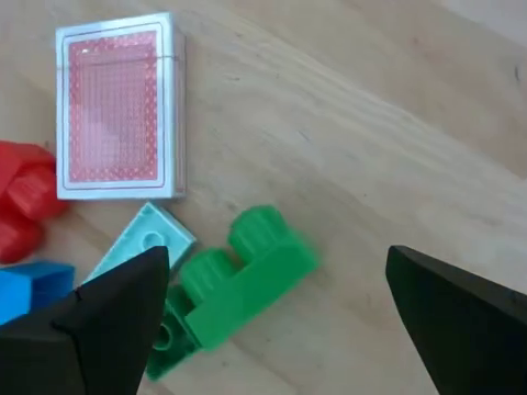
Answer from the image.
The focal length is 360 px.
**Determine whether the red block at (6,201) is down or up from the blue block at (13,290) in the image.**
Up.

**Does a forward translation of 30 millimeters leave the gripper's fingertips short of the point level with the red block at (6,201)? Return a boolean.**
True

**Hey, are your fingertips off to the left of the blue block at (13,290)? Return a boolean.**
False

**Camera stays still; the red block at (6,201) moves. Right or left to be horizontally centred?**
Right.

